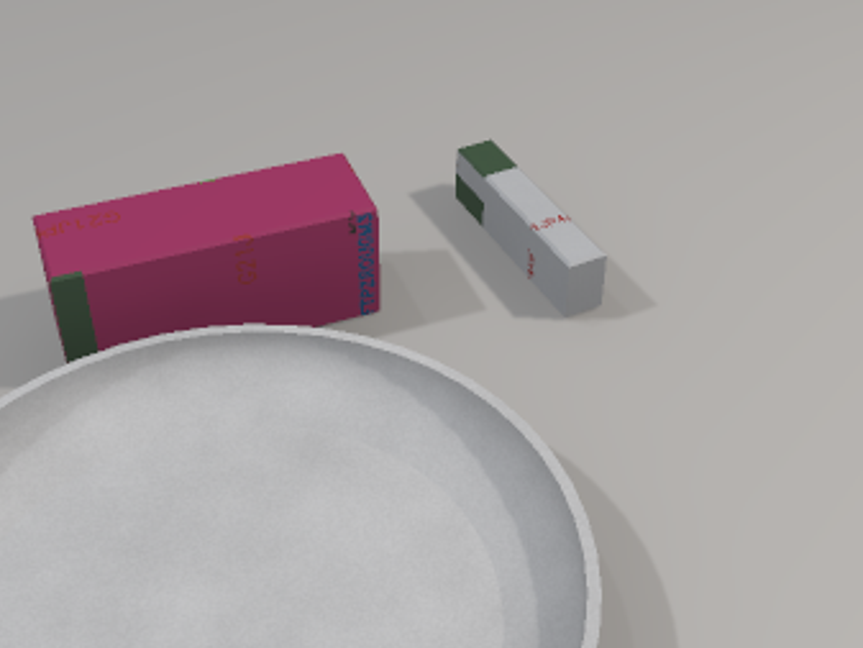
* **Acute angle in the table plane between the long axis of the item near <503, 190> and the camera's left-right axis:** 63 deg
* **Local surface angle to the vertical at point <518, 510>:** 54 deg
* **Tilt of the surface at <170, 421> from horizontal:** 27 deg
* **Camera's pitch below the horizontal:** 41 deg
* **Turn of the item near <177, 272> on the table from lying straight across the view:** 21 deg
